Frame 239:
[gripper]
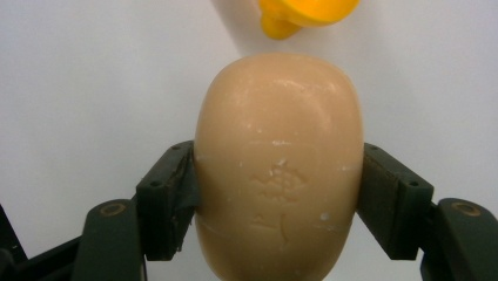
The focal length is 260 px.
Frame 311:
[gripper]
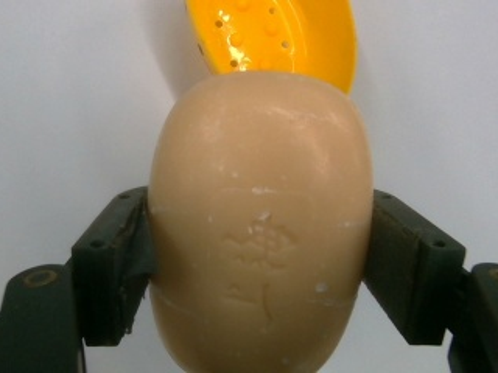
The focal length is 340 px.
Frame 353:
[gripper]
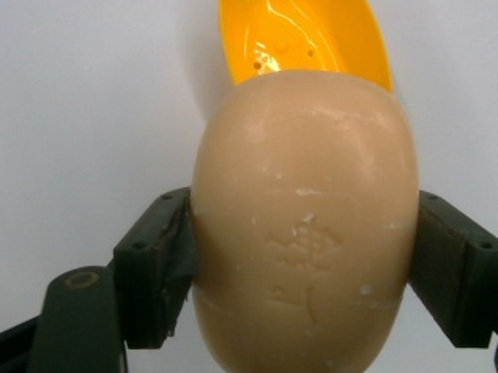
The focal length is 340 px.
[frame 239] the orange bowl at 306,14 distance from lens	14.2cm
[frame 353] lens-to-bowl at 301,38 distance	18.1cm
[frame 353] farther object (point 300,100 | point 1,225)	point 1,225
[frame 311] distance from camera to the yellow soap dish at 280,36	18.4cm
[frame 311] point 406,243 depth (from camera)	7.7cm
